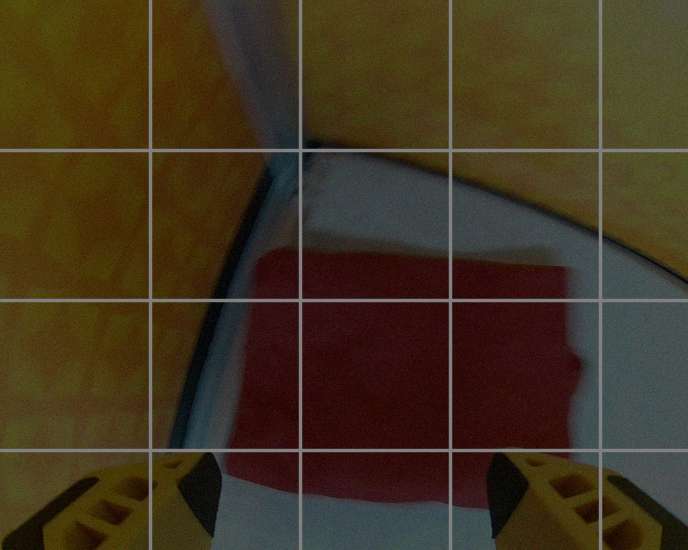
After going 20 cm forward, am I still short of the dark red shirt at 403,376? No
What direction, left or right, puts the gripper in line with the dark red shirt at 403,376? With the gripper as reference, the dark red shirt at 403,376 sits to the right.
